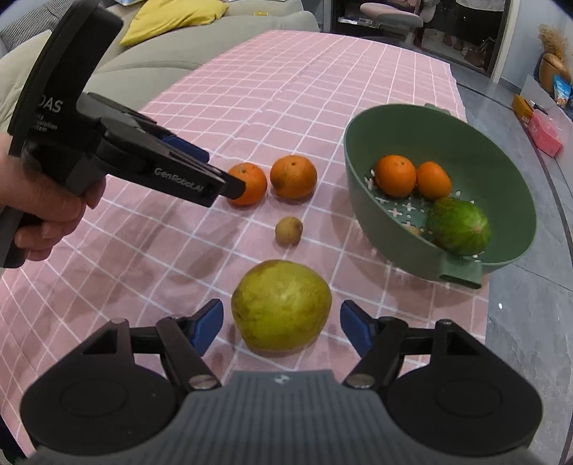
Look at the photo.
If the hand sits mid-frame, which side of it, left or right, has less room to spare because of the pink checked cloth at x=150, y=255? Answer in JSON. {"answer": "left"}
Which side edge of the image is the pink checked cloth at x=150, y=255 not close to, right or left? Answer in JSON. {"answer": "right"}
